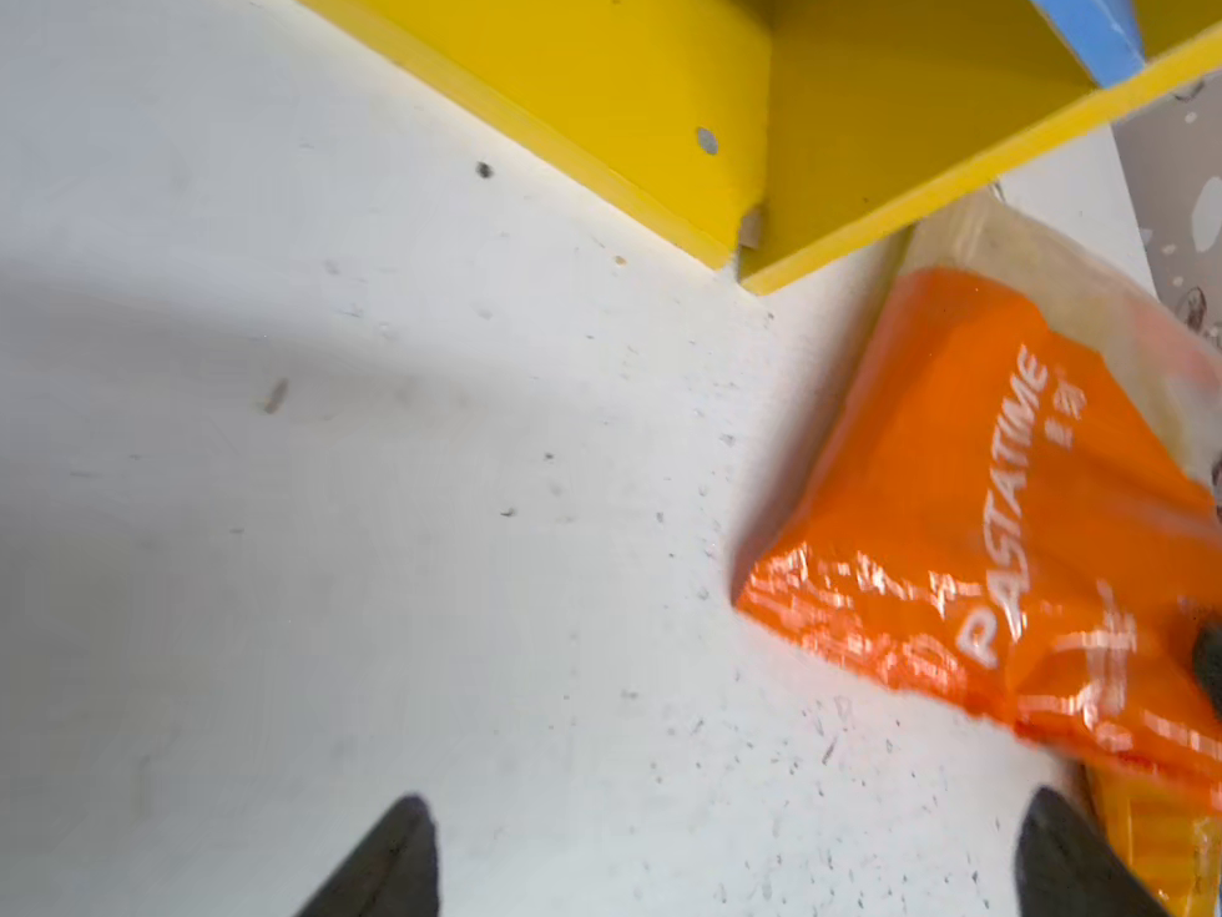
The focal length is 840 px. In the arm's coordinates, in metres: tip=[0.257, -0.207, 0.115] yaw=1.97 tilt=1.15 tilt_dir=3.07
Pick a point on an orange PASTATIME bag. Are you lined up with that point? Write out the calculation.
Orange PASTATIME bag: at (1006, 560)
Going straight down, the gripper lands at: (318, 832)
Offset right in the image ~ 0.183 m
Offset up in the image ~ 0.069 m
Image right, in the arm's axes = (cos(yaw), sin(yaw)) = (cos(1.97), sin(1.97)) = (-0.389, 0.921)
Image up, in the arm's axes = (-sin(yaw), cos(yaw)) = (-0.921, -0.389)
Move = offset right * image right + offset up * image up = 0.183 * (-0.389, 0.921) + 0.069 * (-0.921, -0.389) = (-0.135, 0.142) m
New position = tip + move = (0.257, -0.207) + (-0.135, 0.142) = (0.122, -0.065) m
Length of the move = sqrt((-0.135)**2 + 0.142**2) = 0.196 m
Lined up (within 0.02 m)? 0.196 >= 0.02, so no
